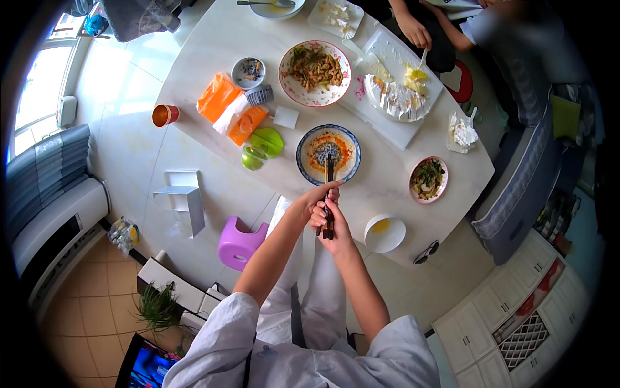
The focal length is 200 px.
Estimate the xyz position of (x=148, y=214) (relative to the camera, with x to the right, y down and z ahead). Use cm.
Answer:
(-119.8, 18.1, 112.6)

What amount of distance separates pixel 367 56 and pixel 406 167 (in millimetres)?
370

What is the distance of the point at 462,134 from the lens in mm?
498

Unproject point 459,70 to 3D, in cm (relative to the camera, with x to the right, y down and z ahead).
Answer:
(75.6, -59.7, 63.7)

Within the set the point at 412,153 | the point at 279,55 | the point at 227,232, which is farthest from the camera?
the point at 227,232

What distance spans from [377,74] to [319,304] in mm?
680

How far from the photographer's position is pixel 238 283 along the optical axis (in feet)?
0.951

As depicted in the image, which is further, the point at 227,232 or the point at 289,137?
the point at 227,232

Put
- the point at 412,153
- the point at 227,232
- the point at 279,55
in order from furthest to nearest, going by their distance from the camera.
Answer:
the point at 227,232, the point at 412,153, the point at 279,55

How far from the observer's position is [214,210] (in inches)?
46.35

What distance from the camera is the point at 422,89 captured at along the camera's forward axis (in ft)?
1.527

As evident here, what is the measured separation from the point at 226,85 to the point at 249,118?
118 mm

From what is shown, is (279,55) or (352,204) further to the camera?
(352,204)

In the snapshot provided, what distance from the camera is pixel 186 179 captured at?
1034 mm

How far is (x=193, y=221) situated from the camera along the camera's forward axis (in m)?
0.972

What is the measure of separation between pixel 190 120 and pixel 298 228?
47.2 cm

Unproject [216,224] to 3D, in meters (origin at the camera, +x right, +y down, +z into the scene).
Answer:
(-0.603, 0.228, 1.192)

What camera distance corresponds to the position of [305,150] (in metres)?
0.563

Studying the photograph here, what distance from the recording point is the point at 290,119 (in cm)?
51.1

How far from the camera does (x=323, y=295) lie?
21.44 inches

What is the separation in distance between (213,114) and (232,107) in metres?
0.070

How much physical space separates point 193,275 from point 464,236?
222.0 centimetres
